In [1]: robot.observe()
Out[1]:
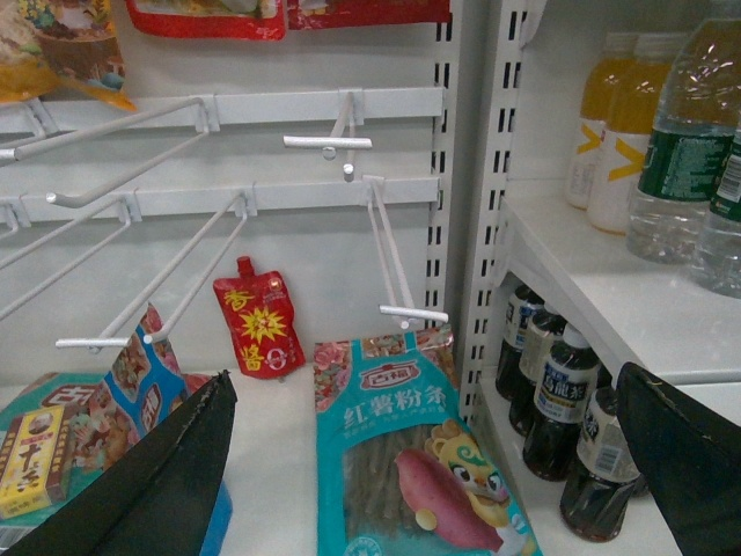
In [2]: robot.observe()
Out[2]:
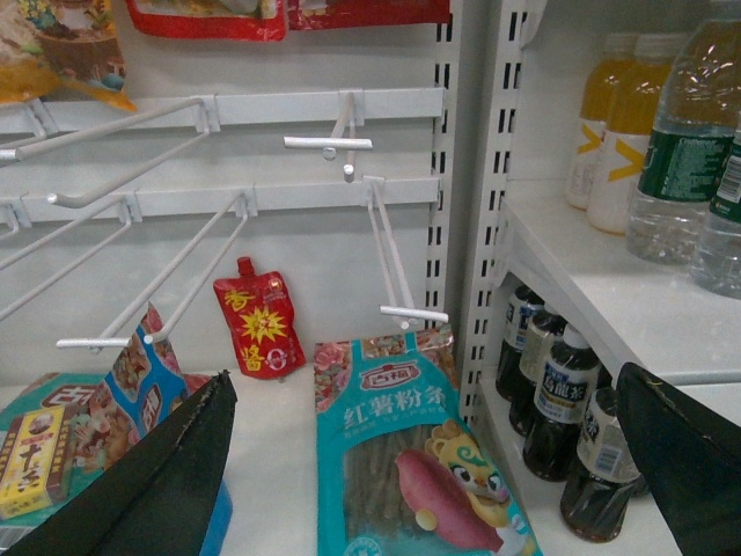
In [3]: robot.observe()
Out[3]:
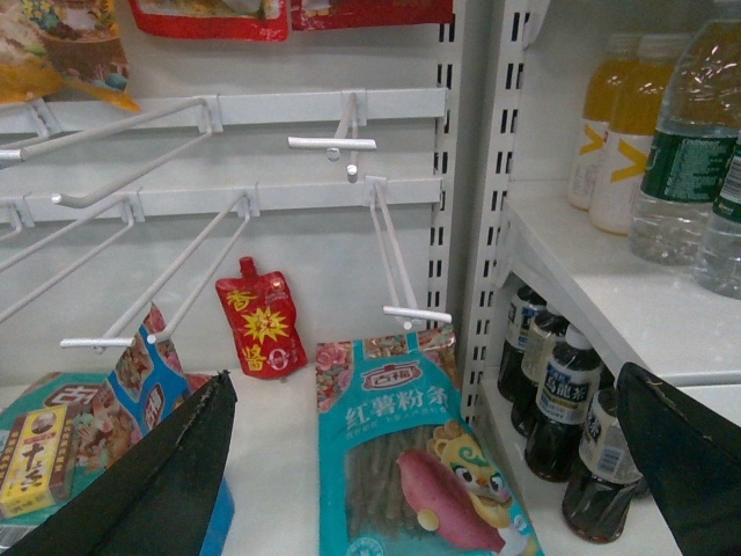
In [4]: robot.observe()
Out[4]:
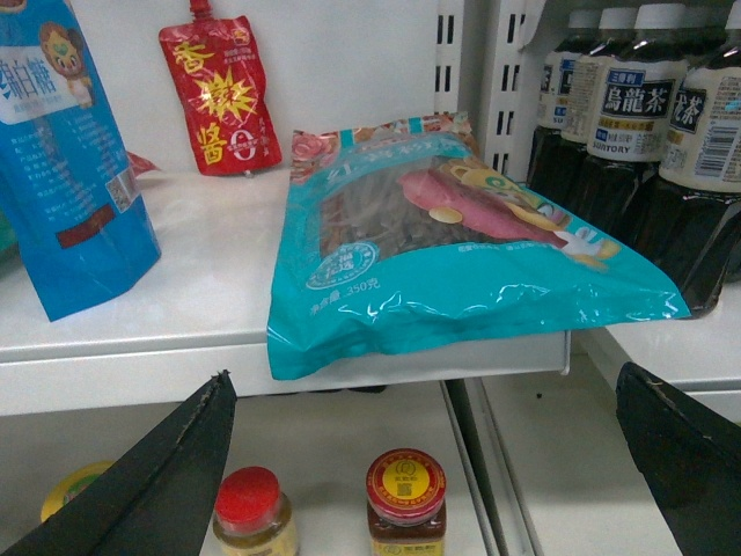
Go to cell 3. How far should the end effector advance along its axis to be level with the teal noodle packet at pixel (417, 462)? 9.4 inches
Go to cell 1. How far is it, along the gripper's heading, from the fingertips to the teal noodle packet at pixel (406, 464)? 9.4 inches
